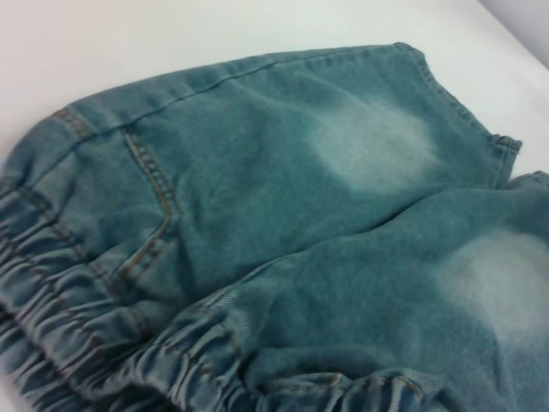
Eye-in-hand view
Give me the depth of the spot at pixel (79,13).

Around 36.5 centimeters

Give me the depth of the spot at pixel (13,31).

Around 32.6 centimeters

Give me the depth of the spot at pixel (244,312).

Around 24.9 centimeters

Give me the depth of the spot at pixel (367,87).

Around 47.7 centimeters

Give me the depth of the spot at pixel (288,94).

Around 40.3 centimeters

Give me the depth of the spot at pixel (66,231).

Around 23.8 centimeters

